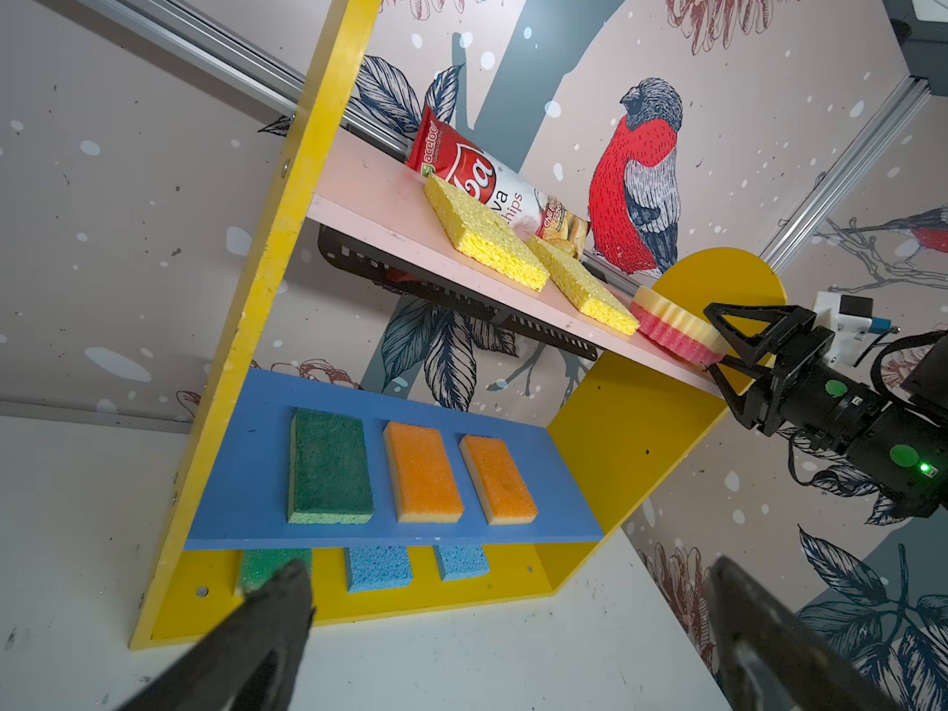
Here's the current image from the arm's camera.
What move do the gripper fingers need, in their own frame, to reach the yellow sponge seen at (483, 238)?
A. 1cm left, 3cm down, 21cm forward B. 1cm left, 3cm up, 21cm forward
B.
how far do the fingers have to go forward to get to the pink underside
A. 14cm B. 61cm C. 30cm D. 125cm
C.
Exercise: find the lateral displacement from the fingertips to the pink underside.
A. 16cm right B. 16cm left
A.
